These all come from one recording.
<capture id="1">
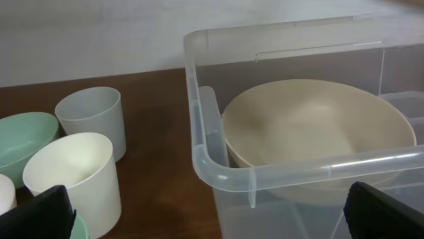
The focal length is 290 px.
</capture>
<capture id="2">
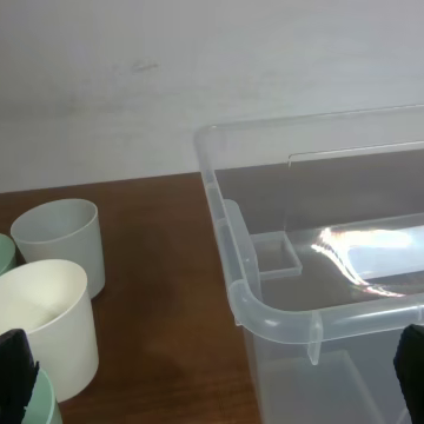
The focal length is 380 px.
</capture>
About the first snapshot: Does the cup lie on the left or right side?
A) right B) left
B
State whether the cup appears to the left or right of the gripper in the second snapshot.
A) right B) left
B
